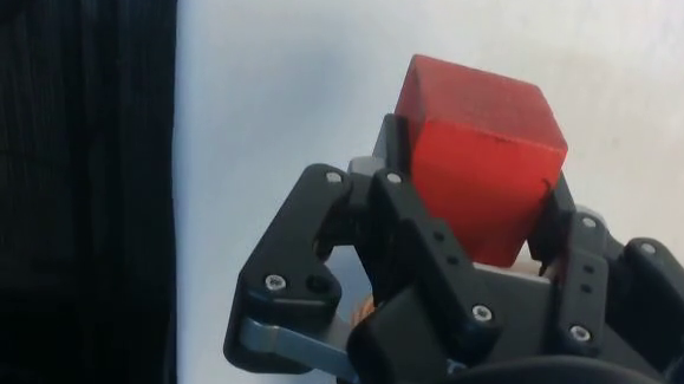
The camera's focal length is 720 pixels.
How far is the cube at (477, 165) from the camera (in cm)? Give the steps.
Physical size: about 4.4 cm
Edge pixels: (410, 146), (553, 187)
Size in pixels = sqrt((553 - 410)^2 + (187 - 146)^2) = 149 px
Depth = focal length * physical size / size in pixels = 720 * 4.4 / 149 = 21.3 cm
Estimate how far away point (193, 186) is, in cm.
39.7
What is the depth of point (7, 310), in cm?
142.3
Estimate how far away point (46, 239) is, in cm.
133.5
